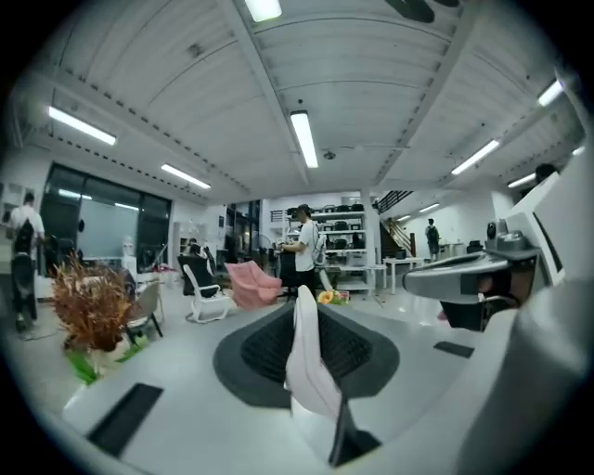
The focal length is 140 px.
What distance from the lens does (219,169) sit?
9.025 ft

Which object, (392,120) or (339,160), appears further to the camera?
(339,160)

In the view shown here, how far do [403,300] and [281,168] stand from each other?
12.162 ft

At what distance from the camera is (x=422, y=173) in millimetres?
2636

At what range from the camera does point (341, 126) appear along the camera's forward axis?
1766 mm

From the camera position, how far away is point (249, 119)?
5.171 feet

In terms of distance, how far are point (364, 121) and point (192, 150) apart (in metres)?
2.97

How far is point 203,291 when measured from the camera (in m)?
1.50

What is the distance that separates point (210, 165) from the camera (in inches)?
99.63

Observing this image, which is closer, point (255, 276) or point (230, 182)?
point (255, 276)

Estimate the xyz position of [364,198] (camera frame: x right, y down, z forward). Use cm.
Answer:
(164.9, -96.5, 335.0)

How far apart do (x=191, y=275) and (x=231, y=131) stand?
2133mm

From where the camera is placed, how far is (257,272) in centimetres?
224.9

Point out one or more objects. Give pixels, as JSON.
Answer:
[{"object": "standing person", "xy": [305, 250]}, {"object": "pink chair", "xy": [252, 283]}]

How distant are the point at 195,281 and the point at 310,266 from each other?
141.4 cm

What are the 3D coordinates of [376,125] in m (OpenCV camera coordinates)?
(1.169, -1.704, 1.655)

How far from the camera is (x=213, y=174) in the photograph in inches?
104.30

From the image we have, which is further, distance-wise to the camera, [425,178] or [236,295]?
[425,178]
